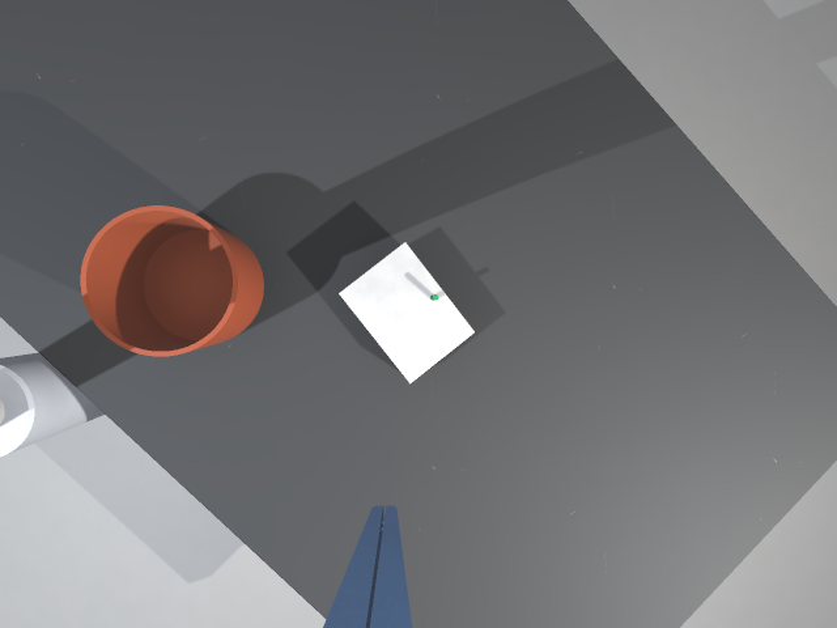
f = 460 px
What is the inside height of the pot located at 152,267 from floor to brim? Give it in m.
0.08

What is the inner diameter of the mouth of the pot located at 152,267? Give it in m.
0.11

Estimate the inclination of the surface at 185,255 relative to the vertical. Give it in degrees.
90

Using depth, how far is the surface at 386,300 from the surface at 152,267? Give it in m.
0.23

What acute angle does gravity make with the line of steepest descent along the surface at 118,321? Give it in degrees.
1

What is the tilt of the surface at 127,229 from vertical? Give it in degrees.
1

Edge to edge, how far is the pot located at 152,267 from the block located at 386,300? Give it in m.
0.08

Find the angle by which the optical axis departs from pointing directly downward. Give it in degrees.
5

